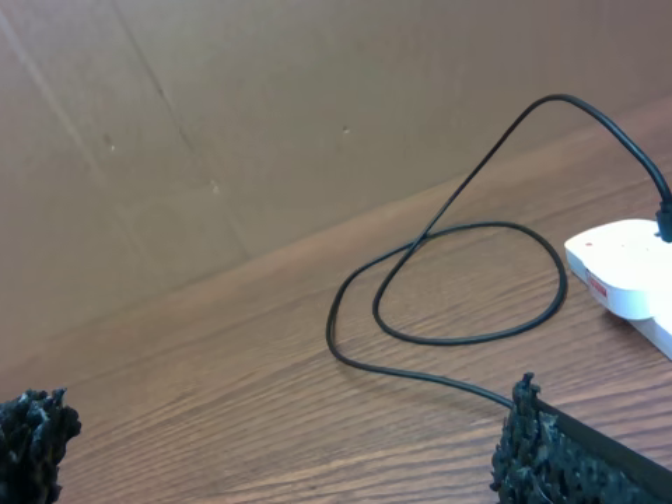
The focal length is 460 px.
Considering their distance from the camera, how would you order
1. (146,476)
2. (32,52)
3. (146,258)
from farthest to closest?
1. (146,258)
2. (32,52)
3. (146,476)

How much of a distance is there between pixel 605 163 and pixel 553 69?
14.3 cm

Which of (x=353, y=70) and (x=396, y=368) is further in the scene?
(x=353, y=70)

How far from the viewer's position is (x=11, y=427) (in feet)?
0.234

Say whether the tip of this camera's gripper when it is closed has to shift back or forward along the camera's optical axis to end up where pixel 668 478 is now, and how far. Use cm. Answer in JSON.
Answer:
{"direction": "back", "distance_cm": 2.9}

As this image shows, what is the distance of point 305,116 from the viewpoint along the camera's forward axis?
57.6cm

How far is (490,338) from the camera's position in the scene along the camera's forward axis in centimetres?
35.1

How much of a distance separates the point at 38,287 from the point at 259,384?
48.1 centimetres

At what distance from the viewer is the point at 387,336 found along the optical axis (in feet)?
1.303

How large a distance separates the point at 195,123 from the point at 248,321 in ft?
0.876

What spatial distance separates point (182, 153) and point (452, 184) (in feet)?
1.169

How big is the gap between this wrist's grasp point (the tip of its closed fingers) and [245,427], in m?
0.299

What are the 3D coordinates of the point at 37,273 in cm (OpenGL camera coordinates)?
(-46.3, -3.4, -65.6)

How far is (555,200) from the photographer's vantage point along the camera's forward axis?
47.8 centimetres

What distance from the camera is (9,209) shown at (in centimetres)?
60.8

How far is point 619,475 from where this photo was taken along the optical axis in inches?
2.68

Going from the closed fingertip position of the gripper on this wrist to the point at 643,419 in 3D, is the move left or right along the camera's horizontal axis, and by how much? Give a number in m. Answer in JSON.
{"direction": "right", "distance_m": 0.175}

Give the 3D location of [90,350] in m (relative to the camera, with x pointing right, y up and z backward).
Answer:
(-0.345, -0.139, -0.603)

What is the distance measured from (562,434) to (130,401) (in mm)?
474

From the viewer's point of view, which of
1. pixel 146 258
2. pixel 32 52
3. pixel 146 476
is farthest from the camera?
pixel 146 258

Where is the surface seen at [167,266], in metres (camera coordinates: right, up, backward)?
(-0.254, -0.022, -0.660)

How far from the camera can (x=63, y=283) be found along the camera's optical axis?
665mm

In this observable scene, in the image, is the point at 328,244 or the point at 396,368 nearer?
the point at 396,368

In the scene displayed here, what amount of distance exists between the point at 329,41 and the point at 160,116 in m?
0.234

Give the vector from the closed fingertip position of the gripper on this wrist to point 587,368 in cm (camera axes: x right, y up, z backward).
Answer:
(16.7, -3.9, -20.7)

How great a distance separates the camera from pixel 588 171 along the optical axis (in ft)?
1.644

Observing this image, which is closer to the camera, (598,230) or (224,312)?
(598,230)
